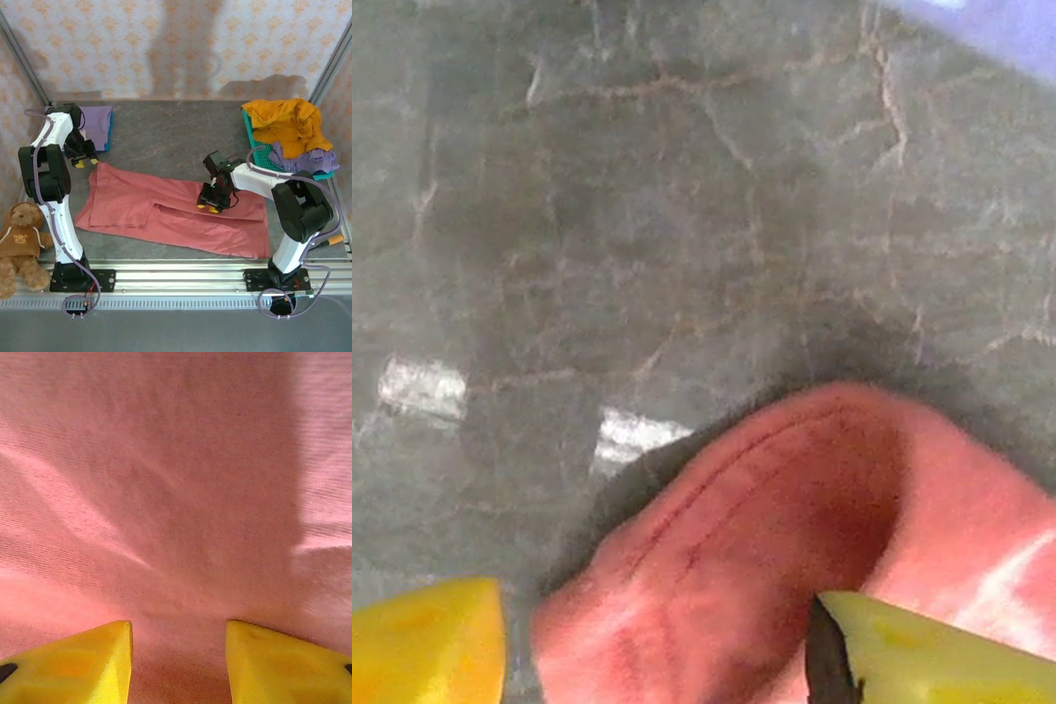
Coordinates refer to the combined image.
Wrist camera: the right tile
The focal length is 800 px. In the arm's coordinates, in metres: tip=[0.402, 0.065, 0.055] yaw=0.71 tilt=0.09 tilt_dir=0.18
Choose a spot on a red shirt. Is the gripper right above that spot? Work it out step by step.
Red shirt: pixel (918, 543)
Spot straight below the gripper: (634, 441)
Offset right in the image ≈ 0.040 m
Offset up in the image ≈ -0.005 m
Image right, in the arm's axes = (cos(yaw), sin(yaw)) = (cos(0.71), sin(0.71)) = (0.758, 0.652)
Image up, in the arm's axes = (-sin(yaw), cos(yaw)) = (-0.652, 0.758)
Move = offset right × image right + offset up × image up = 0.040 × (0.758, 0.652) + (-0.005) × (-0.652, 0.758) = (0.034, 0.022) m
Goal = tip + move = (0.402, 0.065) + (0.034, 0.022) = (0.436, 0.087) m
Distance to move = √(0.034² + 0.022²) = 0.040 m
Lined up (within 0.02 m)? 0.040 ≥ 0.02, so no
